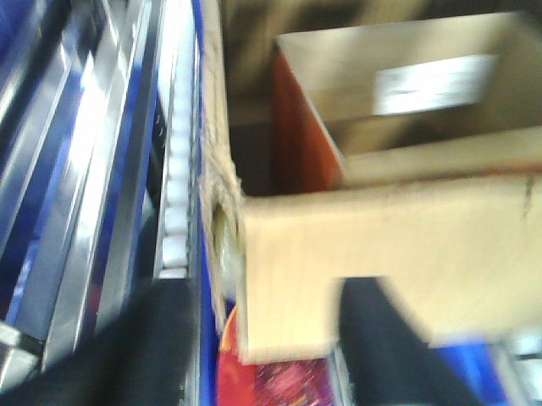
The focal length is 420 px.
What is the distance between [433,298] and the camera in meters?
0.231

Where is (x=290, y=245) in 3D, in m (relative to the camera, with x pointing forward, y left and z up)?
(0.175, -0.012, -0.026)

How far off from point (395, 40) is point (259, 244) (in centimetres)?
27.4

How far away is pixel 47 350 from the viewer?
0.332 m

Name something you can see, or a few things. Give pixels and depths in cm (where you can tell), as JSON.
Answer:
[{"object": "box", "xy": [380, 238], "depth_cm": 18.5}, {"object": "white label", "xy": [433, 80]}]

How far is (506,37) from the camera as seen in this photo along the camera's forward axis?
0.369 m

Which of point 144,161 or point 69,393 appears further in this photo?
point 144,161

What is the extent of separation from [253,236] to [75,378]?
9.7 cm

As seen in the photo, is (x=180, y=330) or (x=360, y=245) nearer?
(x=180, y=330)

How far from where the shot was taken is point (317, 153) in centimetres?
26.3

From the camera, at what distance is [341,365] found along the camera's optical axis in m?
0.421

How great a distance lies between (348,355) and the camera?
0.091m

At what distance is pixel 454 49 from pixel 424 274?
0.818 feet

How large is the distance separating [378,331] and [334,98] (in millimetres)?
333

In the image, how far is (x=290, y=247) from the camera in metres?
0.176

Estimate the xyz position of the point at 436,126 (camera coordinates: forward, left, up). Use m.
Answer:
(0.435, -0.180, 0.058)

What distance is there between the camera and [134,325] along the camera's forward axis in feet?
0.295

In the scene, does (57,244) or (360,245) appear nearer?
(360,245)
